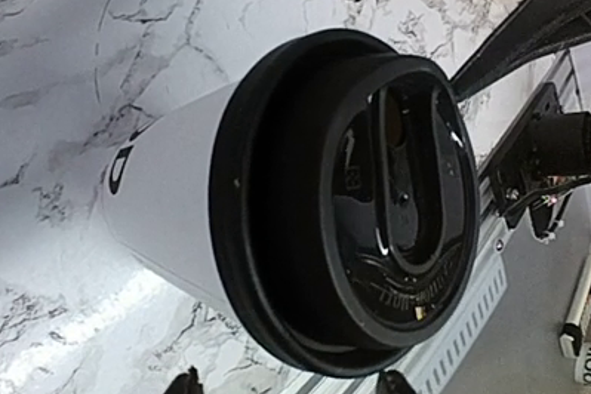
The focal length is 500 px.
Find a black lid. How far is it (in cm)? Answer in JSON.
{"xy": [345, 191], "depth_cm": 10.0}
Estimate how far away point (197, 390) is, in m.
0.087
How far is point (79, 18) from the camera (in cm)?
18.9
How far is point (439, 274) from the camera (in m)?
0.117
